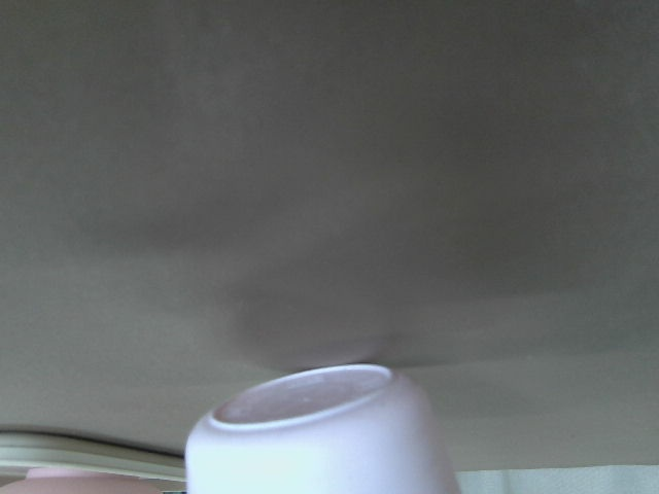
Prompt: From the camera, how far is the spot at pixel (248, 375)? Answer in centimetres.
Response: approx. 14.0 cm

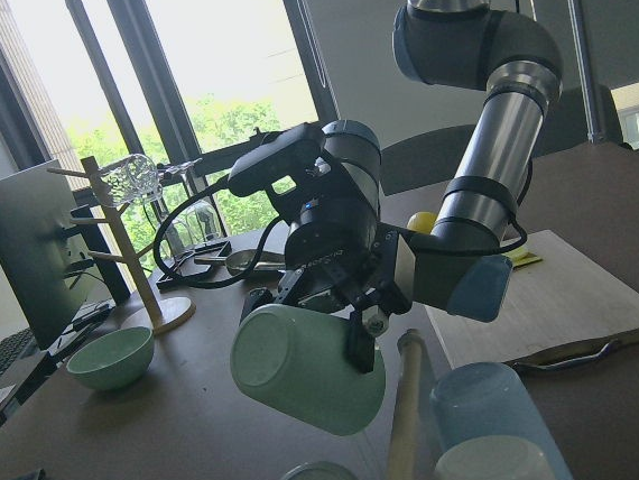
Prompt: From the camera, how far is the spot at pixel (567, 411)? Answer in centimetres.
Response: approx. 49.7 cm

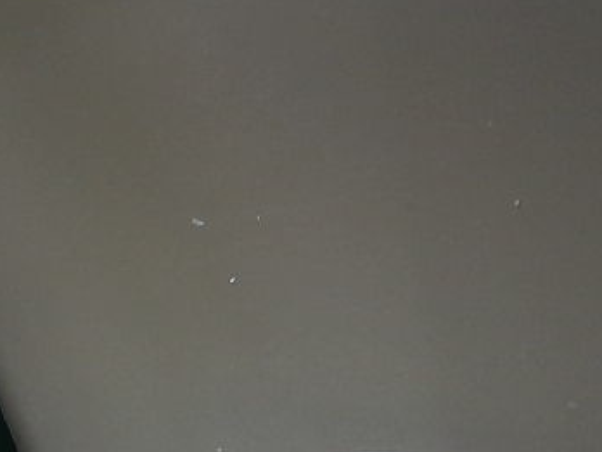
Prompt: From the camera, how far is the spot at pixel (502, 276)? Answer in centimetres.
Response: approx. 36.4 cm

